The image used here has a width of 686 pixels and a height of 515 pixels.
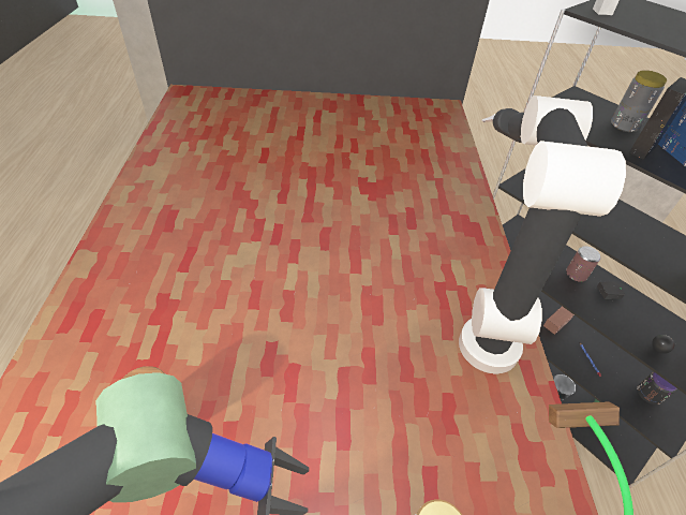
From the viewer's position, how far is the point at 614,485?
1662 millimetres

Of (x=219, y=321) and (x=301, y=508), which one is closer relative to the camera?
(x=301, y=508)

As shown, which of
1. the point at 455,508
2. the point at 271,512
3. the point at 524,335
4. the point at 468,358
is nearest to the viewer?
the point at 271,512

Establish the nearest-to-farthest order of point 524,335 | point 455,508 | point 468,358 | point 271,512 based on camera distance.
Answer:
point 271,512 < point 455,508 < point 524,335 < point 468,358

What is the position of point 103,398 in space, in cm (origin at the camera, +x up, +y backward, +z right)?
(-17.2, -55.6, -29.2)

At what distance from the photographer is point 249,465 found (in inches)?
23.92

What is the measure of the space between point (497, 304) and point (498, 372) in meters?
0.176

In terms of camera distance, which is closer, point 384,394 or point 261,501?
point 261,501

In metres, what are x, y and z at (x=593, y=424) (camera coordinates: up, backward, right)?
(-0.224, -0.612, 0.336)

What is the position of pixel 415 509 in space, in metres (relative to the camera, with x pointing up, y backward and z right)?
(-0.418, -0.759, 0.120)

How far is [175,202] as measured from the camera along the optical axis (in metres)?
1.253

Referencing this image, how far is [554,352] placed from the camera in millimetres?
1711

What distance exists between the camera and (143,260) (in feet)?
3.618

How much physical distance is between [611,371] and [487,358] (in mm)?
1036

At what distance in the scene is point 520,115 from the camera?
102.7 centimetres

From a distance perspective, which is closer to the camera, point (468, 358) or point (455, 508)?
point (455, 508)

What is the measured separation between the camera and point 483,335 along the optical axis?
874 mm

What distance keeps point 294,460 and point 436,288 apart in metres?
0.559

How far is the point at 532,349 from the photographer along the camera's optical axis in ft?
3.232

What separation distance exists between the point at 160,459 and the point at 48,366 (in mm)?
548

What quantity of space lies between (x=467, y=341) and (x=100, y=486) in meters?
0.697

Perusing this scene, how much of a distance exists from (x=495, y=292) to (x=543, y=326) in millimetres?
1087

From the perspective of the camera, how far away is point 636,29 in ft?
3.443
